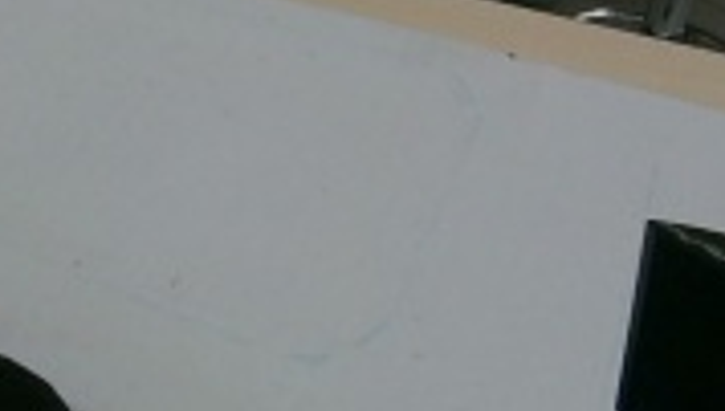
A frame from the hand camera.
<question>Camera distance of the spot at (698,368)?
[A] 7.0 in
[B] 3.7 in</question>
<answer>B</answer>
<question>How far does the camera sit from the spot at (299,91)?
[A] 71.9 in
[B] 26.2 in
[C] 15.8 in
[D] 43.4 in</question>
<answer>C</answer>
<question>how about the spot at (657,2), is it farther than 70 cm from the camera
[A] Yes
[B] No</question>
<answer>A</answer>
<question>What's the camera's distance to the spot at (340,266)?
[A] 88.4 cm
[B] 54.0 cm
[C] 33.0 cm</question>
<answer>C</answer>
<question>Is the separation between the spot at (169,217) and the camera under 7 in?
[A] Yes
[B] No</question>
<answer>B</answer>
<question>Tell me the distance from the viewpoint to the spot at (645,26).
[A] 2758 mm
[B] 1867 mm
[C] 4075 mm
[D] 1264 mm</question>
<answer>D</answer>
